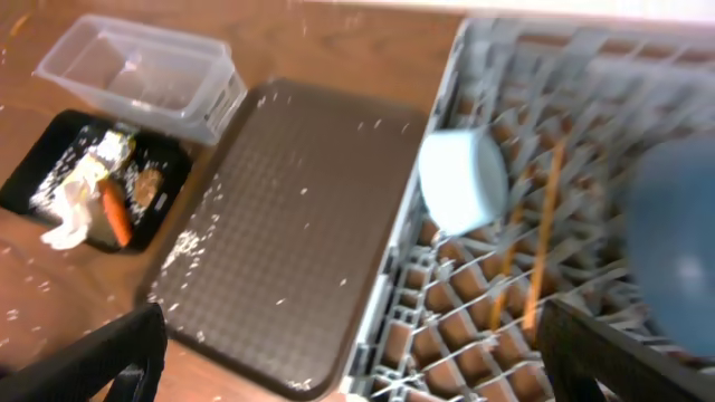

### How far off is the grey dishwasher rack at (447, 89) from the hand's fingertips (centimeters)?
39.5 cm

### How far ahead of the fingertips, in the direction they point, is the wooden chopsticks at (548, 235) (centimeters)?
29.3 cm

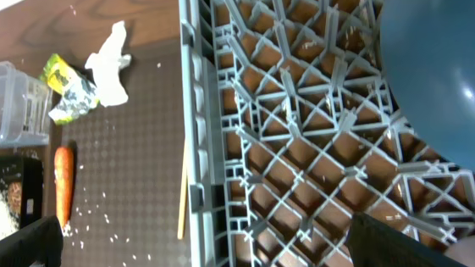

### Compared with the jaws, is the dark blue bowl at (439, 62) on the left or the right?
Right

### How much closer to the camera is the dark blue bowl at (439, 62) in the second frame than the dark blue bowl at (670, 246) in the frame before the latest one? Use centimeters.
9.3 cm

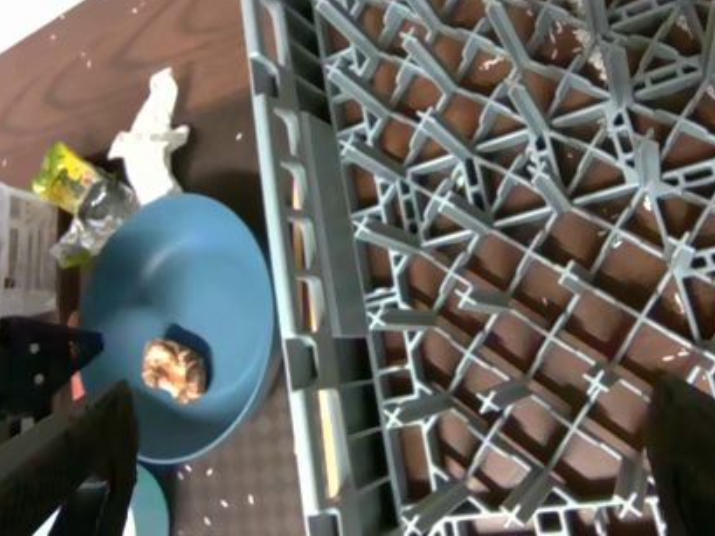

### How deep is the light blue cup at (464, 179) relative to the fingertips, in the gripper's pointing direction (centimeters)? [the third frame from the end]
25.4 cm

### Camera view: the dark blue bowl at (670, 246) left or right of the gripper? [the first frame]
Right

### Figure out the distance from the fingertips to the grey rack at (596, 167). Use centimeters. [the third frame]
30.1 cm

